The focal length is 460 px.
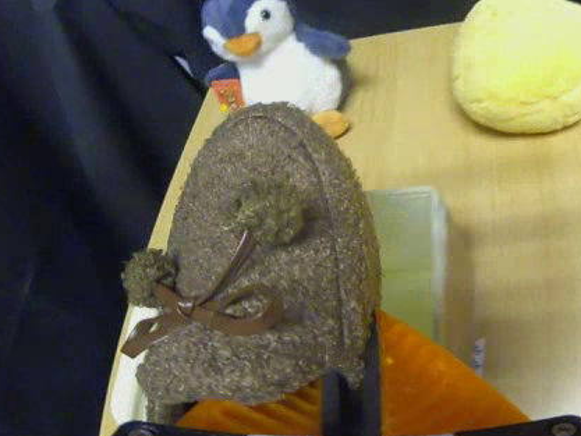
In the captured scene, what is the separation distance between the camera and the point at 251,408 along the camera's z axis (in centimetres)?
10.1

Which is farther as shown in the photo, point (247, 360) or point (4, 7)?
point (4, 7)

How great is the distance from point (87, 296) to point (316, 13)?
0.766 metres

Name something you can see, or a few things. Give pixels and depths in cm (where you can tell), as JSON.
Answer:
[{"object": "orange lid", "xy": [425, 397], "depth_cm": 9.8}, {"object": "plush penguin", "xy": [272, 49], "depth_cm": 44.2}, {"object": "round yellow cushion", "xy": [534, 59], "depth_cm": 32.9}, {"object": "clear storage box", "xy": [411, 244]}]

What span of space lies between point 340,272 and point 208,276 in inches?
1.63

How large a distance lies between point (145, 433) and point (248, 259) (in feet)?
0.232

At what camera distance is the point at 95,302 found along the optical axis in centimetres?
89.1

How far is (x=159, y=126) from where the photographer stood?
35.95 inches

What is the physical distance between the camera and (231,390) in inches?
4.23

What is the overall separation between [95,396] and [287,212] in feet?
3.092

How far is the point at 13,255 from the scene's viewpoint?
743 mm

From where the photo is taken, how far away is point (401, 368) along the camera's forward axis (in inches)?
4.37

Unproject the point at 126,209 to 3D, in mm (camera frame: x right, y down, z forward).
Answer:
(-353, -8, 944)

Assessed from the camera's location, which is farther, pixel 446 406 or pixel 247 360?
pixel 247 360

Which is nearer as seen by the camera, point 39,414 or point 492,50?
point 492,50

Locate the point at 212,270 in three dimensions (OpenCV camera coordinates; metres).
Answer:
(-0.024, 0.019, 0.141)

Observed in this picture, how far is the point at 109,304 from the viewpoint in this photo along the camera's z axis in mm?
921

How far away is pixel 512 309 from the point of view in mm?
353
